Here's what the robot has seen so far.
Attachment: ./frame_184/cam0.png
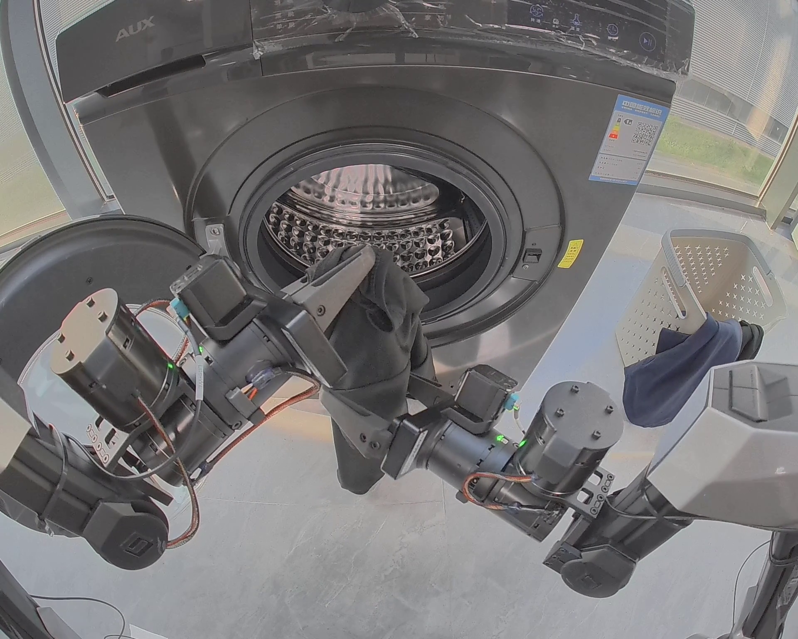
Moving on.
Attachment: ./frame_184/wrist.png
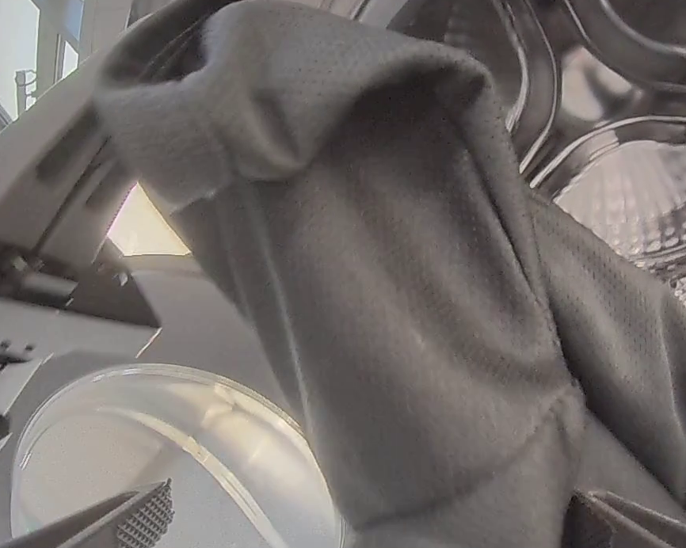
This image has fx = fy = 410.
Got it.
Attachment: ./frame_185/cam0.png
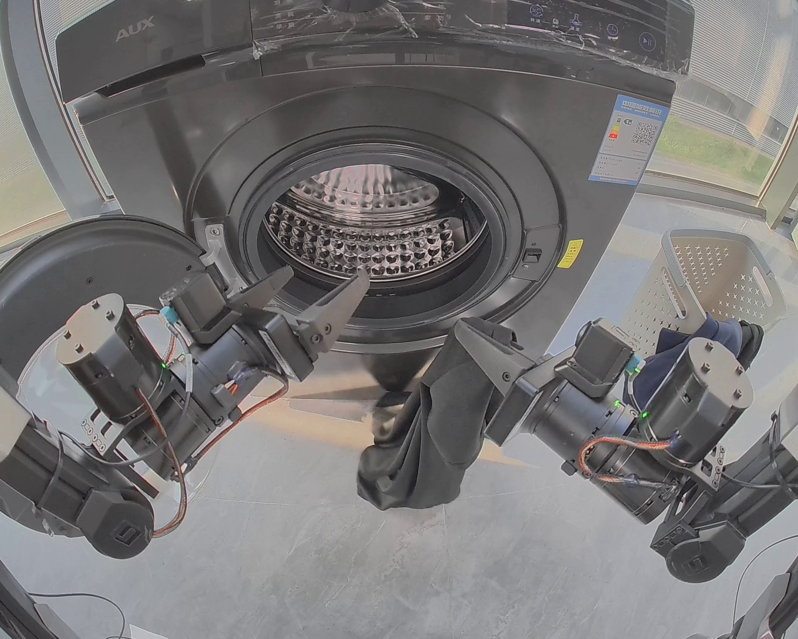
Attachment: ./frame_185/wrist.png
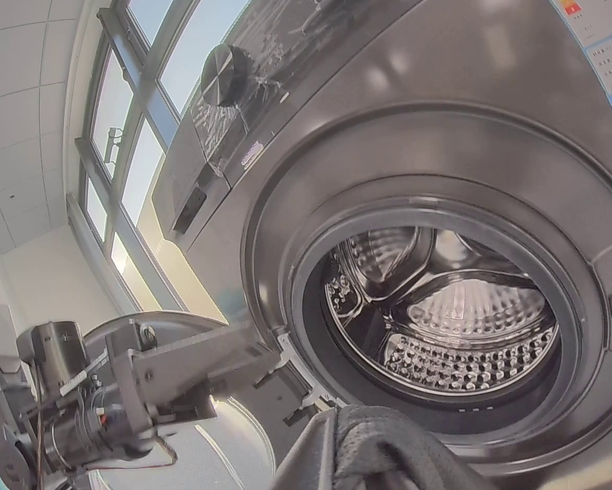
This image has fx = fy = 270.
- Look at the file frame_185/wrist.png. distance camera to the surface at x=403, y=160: 19.1 cm
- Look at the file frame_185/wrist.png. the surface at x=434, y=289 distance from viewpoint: 51.8 cm
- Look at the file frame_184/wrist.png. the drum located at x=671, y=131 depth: 35.4 cm
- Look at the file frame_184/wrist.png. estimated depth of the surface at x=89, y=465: 27.7 cm
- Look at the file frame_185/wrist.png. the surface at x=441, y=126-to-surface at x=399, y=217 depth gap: 4.0 cm
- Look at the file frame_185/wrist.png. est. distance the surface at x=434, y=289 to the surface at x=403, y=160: 41.1 cm
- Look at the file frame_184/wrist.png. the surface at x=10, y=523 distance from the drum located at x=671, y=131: 75.8 cm
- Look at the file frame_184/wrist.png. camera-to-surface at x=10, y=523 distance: 27.3 cm
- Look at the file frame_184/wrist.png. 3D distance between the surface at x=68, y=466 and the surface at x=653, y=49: 65.2 cm
